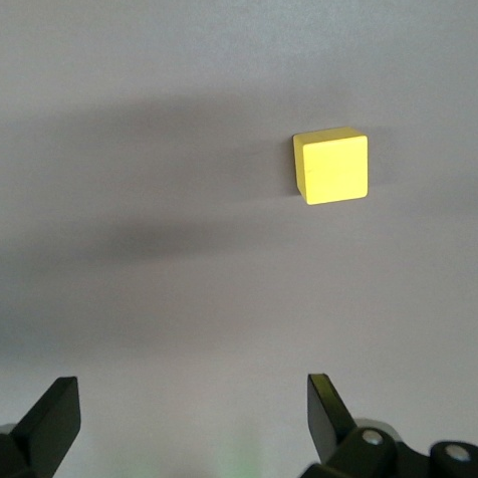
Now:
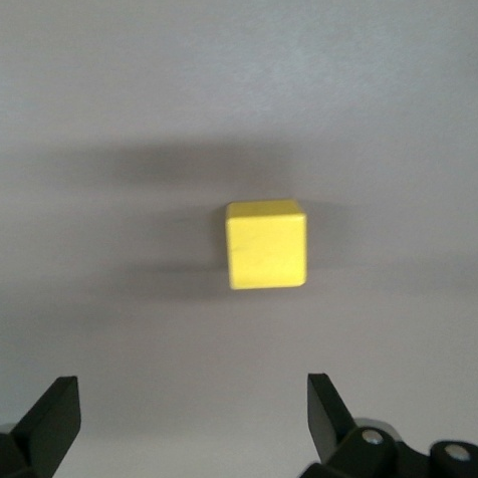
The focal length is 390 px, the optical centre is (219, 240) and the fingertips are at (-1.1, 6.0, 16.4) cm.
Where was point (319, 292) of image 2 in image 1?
[374, 205]
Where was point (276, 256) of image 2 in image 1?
[344, 174]
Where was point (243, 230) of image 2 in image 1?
[315, 154]
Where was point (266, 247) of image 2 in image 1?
[334, 167]
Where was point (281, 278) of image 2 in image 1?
[348, 192]
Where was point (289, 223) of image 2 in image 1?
[354, 144]
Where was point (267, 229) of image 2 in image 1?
[335, 151]
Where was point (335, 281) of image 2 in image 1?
[388, 194]
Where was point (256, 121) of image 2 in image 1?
[315, 59]
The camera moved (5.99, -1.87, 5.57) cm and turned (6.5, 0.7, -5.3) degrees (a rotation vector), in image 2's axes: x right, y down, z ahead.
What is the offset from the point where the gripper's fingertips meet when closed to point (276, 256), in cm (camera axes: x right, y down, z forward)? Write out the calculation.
Same point in image 1: (344, 174)
Lens distortion: small
Corrected for the turn = (344, 174) rotated by (-6.5, -0.7, 5.3) degrees = (341, 230)
Shift in x = 341 - 276 = 65 px
Pixels from centre = 341 - 219 = 122 px
Depth = (focal length * move right - pixels from centre * move ahead) / shift = (390 * 5.99 - 122 * 5.57) / 65 = (2336.1 - 679.54) / 65 = 1656.56 / 65 = 25.5 cm
Right of the camera = (x - centre x) * depth / focal length = (276 - 219) * 25.5 / 390 = 3.7 cm
Down from the camera = (y - centre y) * depth / focal length = (256 - 240) * 25.5 / 390 = 1.0 cm
From the fingertips = (right, down, depth) - fingertips = (3.7, 1.0, 25.5) - (-1.1, 6.0, 16.4) = (4.8, -5.0, 9.1) cm
Between the fingers? no
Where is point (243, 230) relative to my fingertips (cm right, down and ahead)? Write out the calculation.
Same point in image 1: (315, 154)
Lens distortion: small
Corrected for the turn = (315, 154) rotated by (-6.5, -0.7, 5.3) degrees = (314, 208)
Shift in x = 314 - 243 = 71 px
Pixels from centre = 314 - 219 = 95 px
Depth = (focal length * move right - pixels from centre * move ahead) / shift = (390 * 5.99 - 95 * 5.57) / 71 = (2336.1 - 529.15) / 71 = 1806.95 / 71 = 25.4 cm
Right of the camera = (x - centre x) * depth / focal length = (243 - 219) * 25.4 / 390 = 1.6 cm
Down from the camera = (y - centre y) * depth / focal length = (230 - 240) * 25.4 / 390 = -0.7 cm
From the fingertips = (right, down, depth) - fingertips = (1.6, -0.7, 25.4) - (-1.1, 6.0, 16.4) = (2.7, -6.7, 9.0) cm
Between the fingers? no
